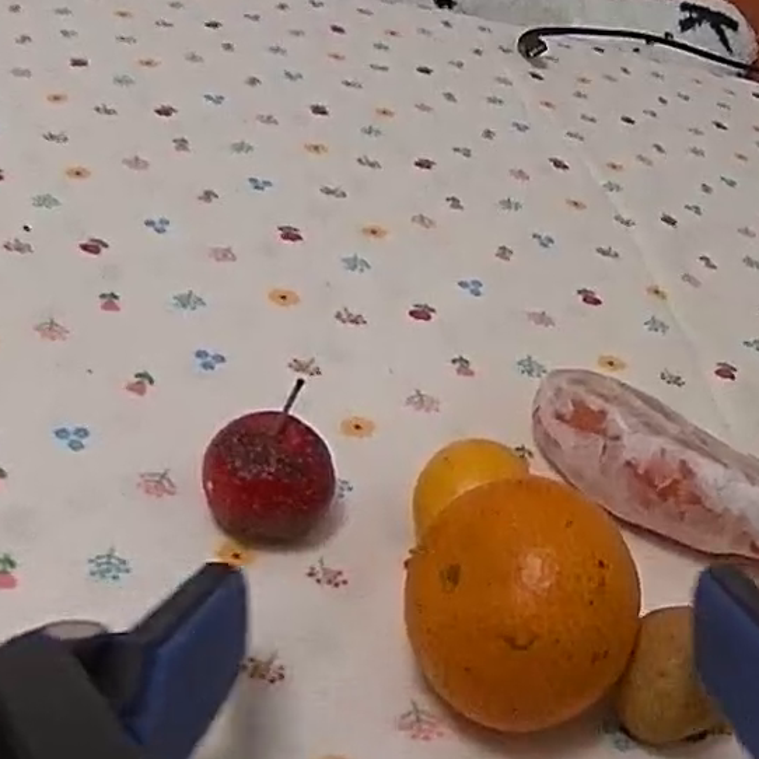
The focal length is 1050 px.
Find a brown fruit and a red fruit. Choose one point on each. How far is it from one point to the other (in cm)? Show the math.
Brown fruit: pixel (661, 693), depth: about 17.4 cm
Red fruit: pixel (272, 478), depth: about 19.0 cm
Difference across the image: about 7.9 cm
Depth difference = 19.0 - 17.4 = 1.6 cm
Total distance = sqrt(difference across the image^2 + depth difference^2) = sqrt(7.9^2 + 1.6^2) = 8.1 cm
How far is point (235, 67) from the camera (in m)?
0.372
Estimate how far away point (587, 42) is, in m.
0.511
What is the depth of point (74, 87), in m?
0.326
